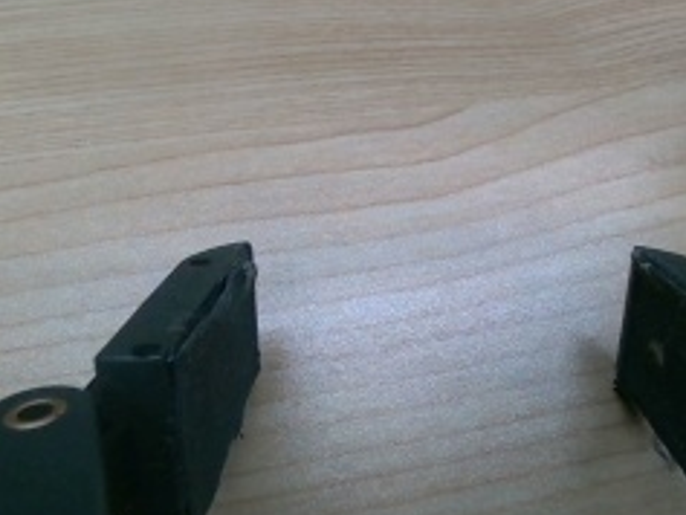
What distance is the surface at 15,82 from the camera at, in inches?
Approximately 5.7 inches.
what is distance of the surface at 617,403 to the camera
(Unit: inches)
Approximately 4.0 inches.
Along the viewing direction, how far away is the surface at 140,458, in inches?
Approximately 2.7 inches.
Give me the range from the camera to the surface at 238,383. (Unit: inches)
Approximately 3.4 inches.
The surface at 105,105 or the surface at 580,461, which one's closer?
The surface at 580,461.
